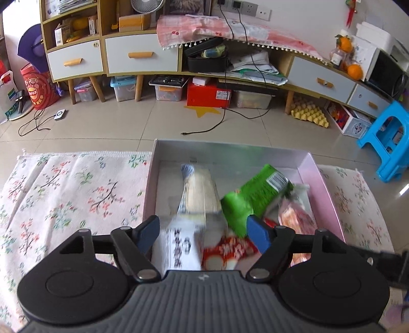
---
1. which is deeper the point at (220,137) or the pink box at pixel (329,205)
point at (220,137)
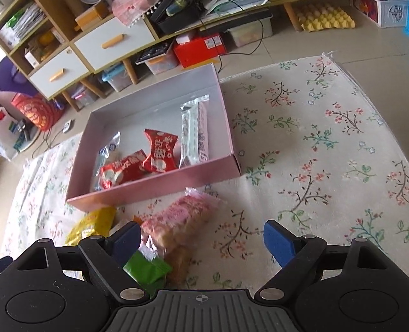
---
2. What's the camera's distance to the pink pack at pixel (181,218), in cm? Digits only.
23.1
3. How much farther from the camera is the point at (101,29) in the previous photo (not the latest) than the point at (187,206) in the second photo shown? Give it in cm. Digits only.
34.1
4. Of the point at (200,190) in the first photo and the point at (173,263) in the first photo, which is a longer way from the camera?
point at (200,190) in the first photo
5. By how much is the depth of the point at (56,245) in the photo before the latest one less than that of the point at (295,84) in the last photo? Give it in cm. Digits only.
14.9
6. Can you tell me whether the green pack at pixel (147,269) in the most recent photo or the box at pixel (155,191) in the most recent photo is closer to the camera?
green pack
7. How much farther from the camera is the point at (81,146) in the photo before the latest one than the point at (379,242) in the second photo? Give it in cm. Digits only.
54.4
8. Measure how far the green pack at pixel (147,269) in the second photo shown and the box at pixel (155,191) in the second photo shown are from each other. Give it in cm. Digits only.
11.3
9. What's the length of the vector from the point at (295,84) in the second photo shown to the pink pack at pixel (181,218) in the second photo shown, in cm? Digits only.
25.5
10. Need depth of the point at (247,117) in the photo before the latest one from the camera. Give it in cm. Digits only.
93.6
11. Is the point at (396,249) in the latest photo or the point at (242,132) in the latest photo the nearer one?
point at (396,249) in the latest photo
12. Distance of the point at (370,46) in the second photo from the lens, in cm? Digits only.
74.1
